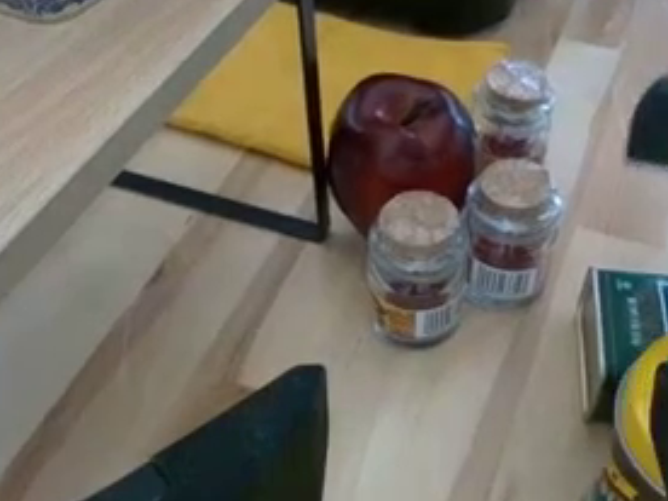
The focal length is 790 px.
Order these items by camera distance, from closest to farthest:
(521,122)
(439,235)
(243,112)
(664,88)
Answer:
(664,88), (439,235), (521,122), (243,112)

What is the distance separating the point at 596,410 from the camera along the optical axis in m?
0.29

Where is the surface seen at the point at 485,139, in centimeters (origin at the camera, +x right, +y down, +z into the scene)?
(7.2, -5.3, 36.7)

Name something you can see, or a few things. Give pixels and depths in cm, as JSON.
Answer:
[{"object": "dark red knob", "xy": [400, 136], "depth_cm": 31.7}]

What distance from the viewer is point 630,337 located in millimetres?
289

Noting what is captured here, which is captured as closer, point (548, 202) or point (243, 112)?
point (548, 202)

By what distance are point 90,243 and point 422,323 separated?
0.548ft

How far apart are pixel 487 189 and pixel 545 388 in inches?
3.33

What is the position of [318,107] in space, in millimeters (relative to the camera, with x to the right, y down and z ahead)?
(-6, -57, 318)

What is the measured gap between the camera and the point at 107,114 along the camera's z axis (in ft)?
0.68

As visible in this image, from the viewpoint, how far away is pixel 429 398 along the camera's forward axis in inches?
12.36

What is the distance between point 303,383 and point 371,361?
234 mm

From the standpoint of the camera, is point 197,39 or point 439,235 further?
point 439,235

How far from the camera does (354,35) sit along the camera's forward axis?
1.563ft

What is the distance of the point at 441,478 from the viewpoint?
0.29 m

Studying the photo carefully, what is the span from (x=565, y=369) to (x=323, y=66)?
9.21 inches

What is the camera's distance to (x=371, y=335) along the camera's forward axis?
337mm

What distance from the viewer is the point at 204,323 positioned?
1.132 ft
